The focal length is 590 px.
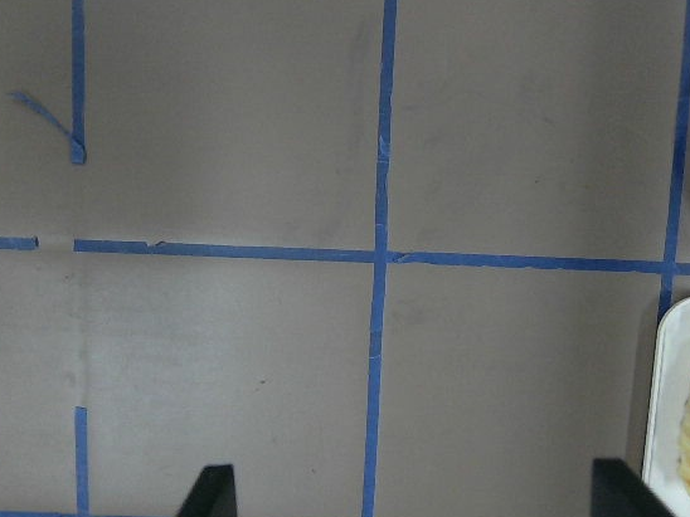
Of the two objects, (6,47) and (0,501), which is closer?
(6,47)

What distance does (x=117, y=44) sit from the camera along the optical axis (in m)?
0.466

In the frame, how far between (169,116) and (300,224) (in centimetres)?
13.4

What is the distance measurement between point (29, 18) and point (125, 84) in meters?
0.089

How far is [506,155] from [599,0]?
138mm

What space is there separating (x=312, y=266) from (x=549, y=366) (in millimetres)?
215

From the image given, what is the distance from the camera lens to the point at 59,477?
1.669ft

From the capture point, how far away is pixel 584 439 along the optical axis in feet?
1.609

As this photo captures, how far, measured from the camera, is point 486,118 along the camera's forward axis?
18.24 inches

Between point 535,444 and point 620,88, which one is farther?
point 535,444

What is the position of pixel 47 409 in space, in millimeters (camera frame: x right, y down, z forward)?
(-251, 128, 502)

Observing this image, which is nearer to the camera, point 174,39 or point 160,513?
point 174,39

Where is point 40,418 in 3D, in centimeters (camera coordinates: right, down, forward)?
(-25.7, 13.6, 50.3)

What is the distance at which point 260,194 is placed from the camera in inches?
18.73

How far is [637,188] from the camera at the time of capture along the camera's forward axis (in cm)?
46.5

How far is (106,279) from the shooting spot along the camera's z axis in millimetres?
487

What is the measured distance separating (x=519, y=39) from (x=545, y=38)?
2.1 cm

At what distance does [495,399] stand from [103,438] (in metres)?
0.334

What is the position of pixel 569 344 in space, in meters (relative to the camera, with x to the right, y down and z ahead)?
(0.187, 0.071, 0.482)

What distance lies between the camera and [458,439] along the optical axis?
49.4 centimetres

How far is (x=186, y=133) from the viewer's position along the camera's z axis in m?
0.472
